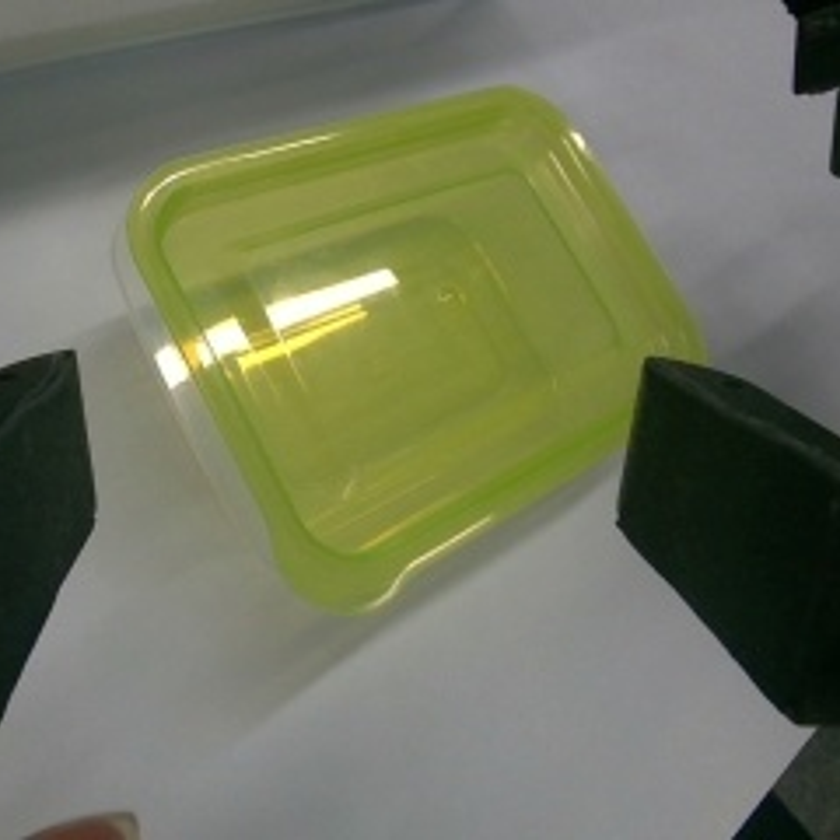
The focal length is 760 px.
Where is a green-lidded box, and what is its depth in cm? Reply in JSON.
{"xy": [404, 299], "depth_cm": 20.6}
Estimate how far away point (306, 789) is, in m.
0.193
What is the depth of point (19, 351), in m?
0.203
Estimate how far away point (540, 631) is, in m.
0.233
